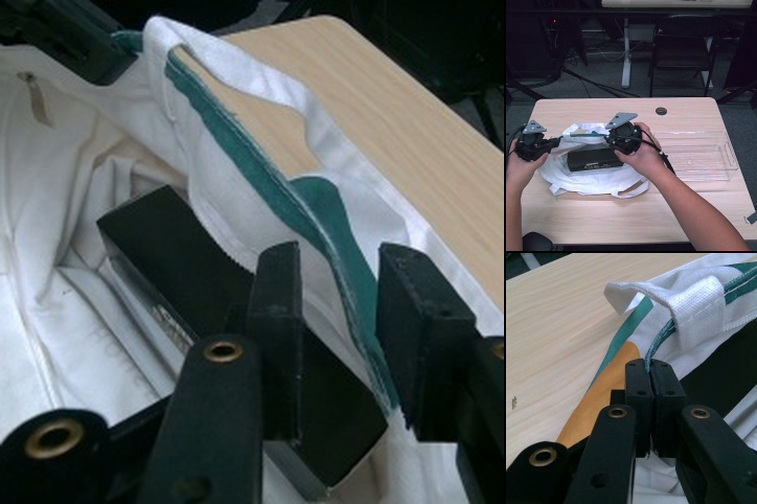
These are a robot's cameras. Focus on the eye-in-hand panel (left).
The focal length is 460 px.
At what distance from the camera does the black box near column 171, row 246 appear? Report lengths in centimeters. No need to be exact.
~26cm
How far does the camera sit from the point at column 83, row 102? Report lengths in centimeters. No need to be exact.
~28cm
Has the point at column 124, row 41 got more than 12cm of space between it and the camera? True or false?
True
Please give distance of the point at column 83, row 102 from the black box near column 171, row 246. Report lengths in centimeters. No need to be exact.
~10cm
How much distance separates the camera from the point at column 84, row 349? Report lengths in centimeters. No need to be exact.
~25cm
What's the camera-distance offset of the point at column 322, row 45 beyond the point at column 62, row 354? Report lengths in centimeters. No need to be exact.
~25cm
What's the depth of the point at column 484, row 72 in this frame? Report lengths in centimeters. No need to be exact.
~154cm
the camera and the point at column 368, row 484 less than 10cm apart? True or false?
False
